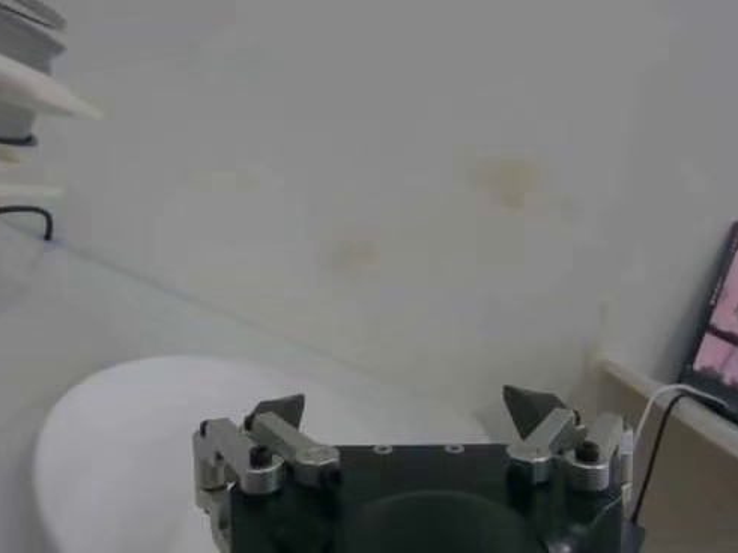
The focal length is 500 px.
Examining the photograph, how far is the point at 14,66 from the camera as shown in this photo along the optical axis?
0.911ft

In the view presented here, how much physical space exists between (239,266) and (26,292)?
234mm

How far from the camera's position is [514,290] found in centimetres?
67.6

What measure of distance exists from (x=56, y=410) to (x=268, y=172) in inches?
16.06

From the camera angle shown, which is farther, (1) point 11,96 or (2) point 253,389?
(2) point 253,389

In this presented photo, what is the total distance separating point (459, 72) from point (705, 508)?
547 millimetres

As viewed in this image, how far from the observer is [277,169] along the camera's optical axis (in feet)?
2.09

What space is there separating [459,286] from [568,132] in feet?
0.82

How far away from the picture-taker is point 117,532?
0.25 metres

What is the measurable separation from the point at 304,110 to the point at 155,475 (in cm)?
46.6

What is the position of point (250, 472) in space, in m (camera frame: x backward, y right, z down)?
(-0.142, -0.034, 0.056)

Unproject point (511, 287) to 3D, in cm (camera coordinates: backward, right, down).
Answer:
(-67.5, 19.5, 1.5)

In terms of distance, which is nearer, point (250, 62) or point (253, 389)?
point (253, 389)

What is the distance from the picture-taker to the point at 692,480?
1.525 feet

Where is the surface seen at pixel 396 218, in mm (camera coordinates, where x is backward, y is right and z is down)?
(-654, 36, -76)

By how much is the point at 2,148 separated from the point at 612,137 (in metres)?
0.66

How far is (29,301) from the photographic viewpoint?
46.3cm

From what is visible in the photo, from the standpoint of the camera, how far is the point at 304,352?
0.64 m

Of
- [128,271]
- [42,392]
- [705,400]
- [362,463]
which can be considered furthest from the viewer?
[128,271]

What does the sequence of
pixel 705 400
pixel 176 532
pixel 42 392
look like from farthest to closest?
pixel 705 400, pixel 42 392, pixel 176 532

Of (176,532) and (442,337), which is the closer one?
(176,532)

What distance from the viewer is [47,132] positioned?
2.014 ft

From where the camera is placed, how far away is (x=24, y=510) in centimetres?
24.7
